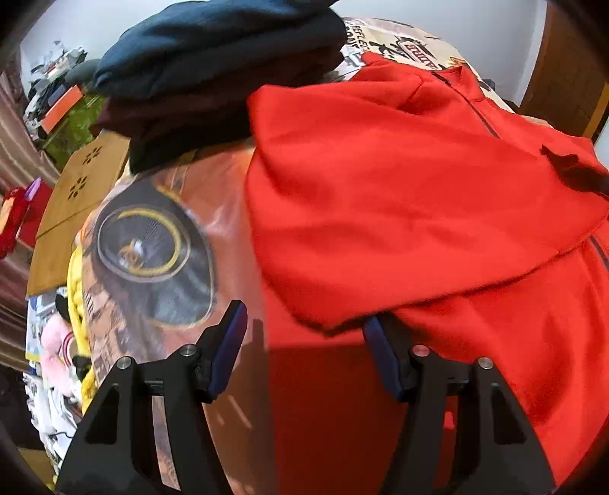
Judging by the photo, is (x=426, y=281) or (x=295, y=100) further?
(x=295, y=100)

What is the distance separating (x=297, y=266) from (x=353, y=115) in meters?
0.14

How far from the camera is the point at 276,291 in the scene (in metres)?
0.14

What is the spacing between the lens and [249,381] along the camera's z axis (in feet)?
0.41

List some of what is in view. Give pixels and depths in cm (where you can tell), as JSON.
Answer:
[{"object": "wooden board", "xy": [76, 198]}, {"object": "pullover", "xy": [400, 190], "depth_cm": 13.9}, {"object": "printed bedspread", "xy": [152, 244], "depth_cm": 16.2}]

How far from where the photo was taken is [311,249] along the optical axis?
12.8 cm

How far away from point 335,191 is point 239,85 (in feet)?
0.48

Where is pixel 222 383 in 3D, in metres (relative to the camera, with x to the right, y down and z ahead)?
(-0.030, 0.050, 0.070)

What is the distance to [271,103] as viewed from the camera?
167mm

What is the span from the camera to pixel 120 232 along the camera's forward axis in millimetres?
160

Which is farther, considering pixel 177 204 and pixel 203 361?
pixel 177 204

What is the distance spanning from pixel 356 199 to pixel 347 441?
5.64 inches

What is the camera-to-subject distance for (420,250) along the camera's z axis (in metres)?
0.12

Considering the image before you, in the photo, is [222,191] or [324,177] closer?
[324,177]

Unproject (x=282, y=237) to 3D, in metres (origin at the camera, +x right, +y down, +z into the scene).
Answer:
(-0.013, -0.005, 0.135)

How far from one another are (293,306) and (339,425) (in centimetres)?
7.6

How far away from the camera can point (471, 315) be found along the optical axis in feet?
0.31

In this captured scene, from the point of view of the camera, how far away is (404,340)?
3.14 inches
